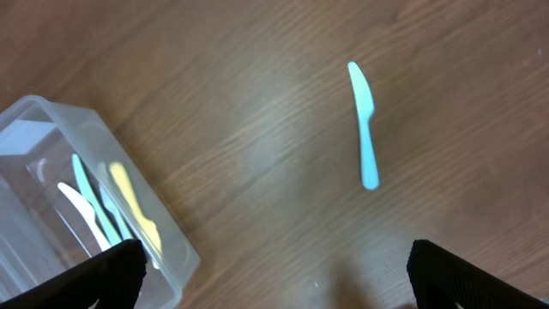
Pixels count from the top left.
How far laterally do the gripper fingers have to travel to be aligned with the light blue knife located at (361,88) in centimetres?
Answer:
11.9 cm to the right
Given the gripper's current pointing direction, how far ahead of the fingertips is the light blue knife located at (361,88) in centimetres?
Answer:
30.7 cm
